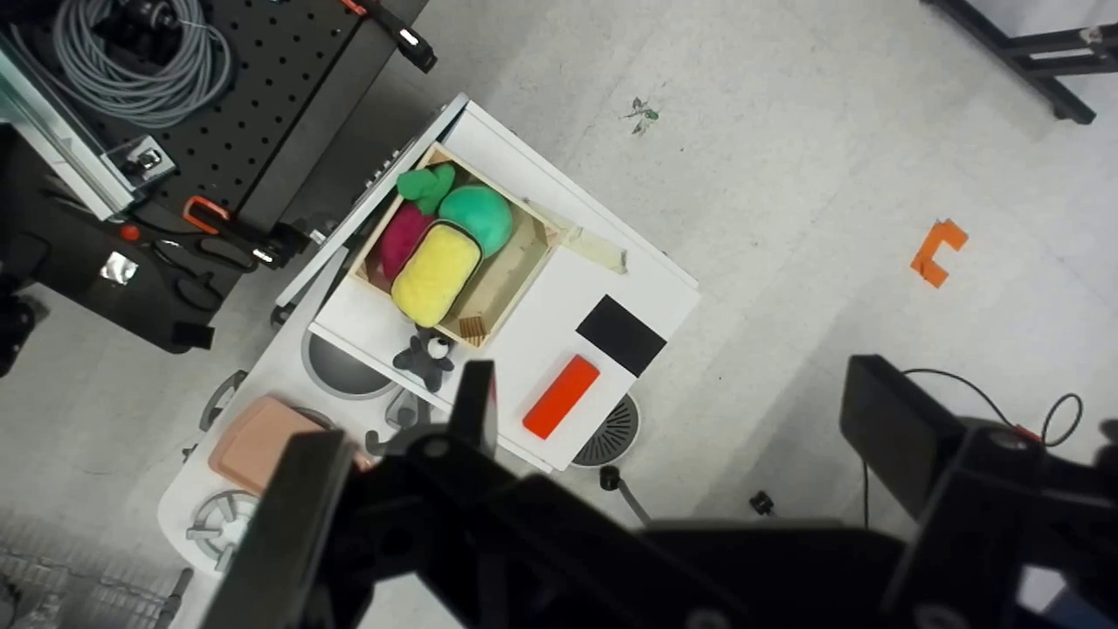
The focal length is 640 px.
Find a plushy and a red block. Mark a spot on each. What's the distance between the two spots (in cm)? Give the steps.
Plushy: pixel (437, 274), depth ≈ 49.3 cm
Red block: pixel (562, 397), depth ≈ 64.1 cm
Offset across the image ≈ 15.0 cm
Depth offset = 64.1 - 49.3 = 14.8 cm
Straight-line distance = sqrt(offset across the image^2 + depth offset^2) = sqrt(15.0^2 + 14.8^2) = 21.1 cm
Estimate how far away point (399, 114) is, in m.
1.281
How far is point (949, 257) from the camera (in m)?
1.560
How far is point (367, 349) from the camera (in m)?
0.600
